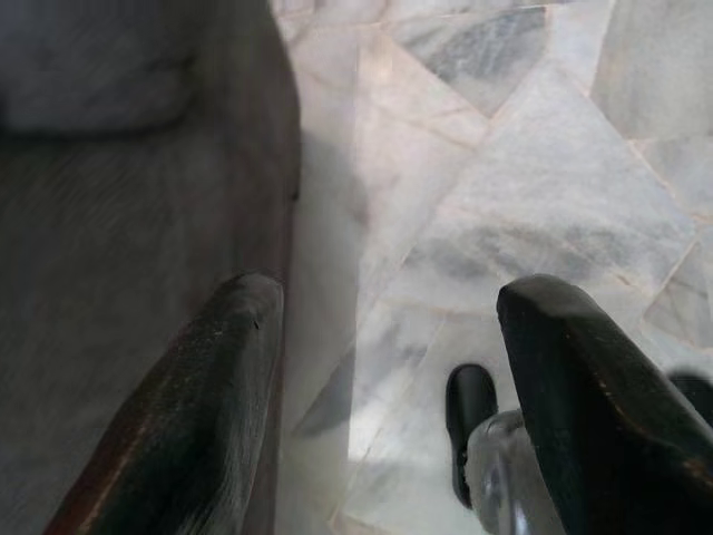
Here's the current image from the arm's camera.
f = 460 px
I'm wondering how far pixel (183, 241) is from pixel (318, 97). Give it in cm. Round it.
Roughly 50 cm.
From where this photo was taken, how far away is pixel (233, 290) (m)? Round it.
I'd estimate 0.09 m.
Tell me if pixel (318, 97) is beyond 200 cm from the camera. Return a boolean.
False
